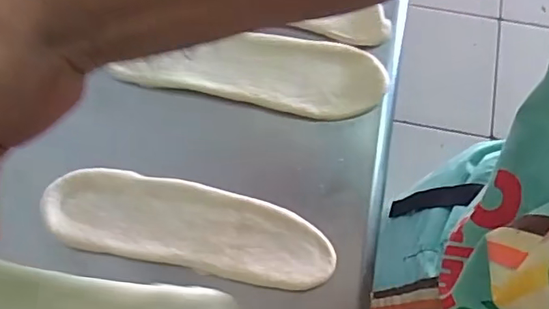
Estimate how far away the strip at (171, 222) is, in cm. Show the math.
Edge pixels: (41, 197), (337, 259)
Actual size ≈ 24.9 cm
Apparent size = √((337 − 41)² + (259 − 197)²) = 302 px
Focal length ≈ 510 px
Depth = focal length × actual size ÷ apparent size = 510 × 24.9 ÷ 302 = 42.0 cm
